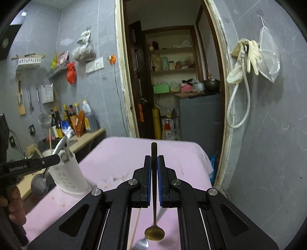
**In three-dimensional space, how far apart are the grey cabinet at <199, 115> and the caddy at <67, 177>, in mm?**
1123 mm

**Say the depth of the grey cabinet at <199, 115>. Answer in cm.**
108.6 cm

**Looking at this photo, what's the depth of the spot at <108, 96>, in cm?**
80.2 cm

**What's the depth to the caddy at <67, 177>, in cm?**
23.3 cm

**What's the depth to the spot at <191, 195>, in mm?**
63 mm

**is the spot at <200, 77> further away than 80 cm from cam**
yes

